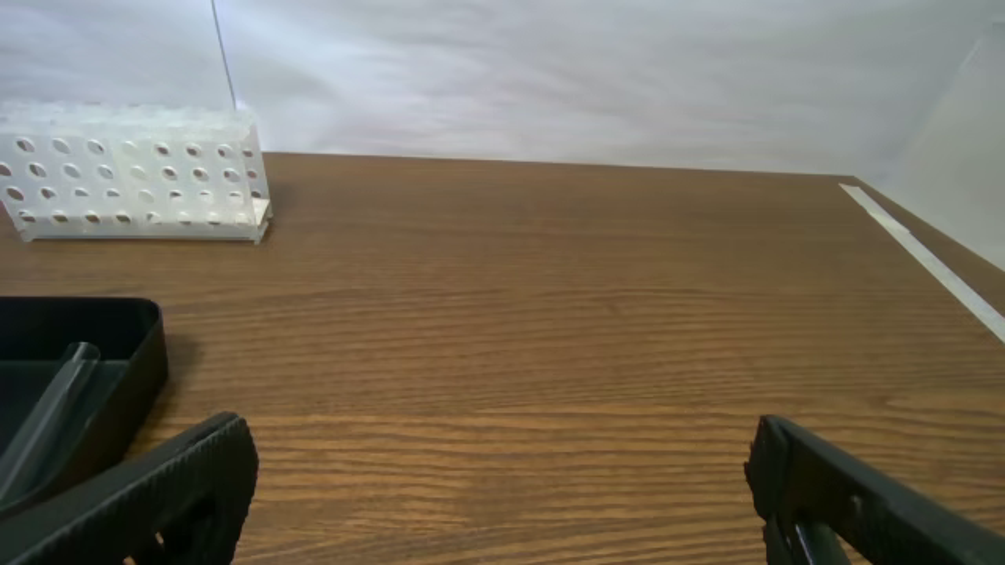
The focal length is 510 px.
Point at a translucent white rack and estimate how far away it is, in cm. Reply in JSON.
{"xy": [134, 171], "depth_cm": 38.4}
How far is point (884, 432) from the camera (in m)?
0.321
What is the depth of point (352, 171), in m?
0.550
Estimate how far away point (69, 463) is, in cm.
21.2
